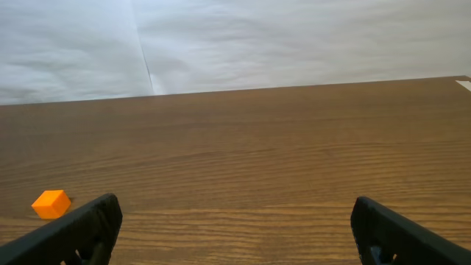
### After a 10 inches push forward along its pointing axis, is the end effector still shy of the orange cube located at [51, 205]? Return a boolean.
false

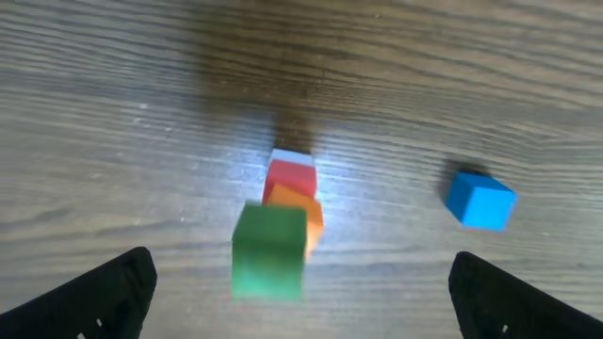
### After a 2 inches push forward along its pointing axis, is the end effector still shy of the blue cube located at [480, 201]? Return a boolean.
true

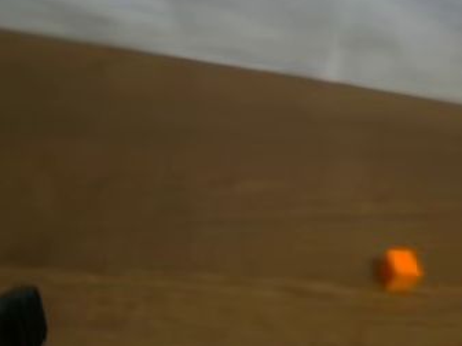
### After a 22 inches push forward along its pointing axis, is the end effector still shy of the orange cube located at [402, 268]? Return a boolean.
false

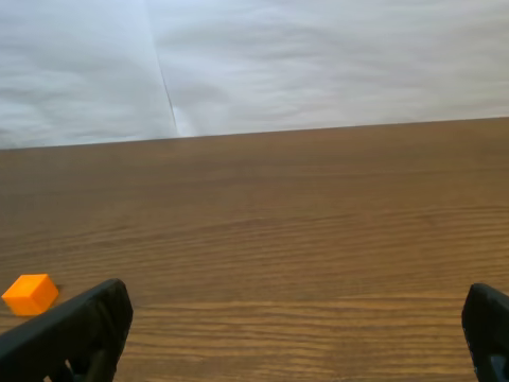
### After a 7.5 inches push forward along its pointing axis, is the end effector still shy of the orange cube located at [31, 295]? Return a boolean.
false

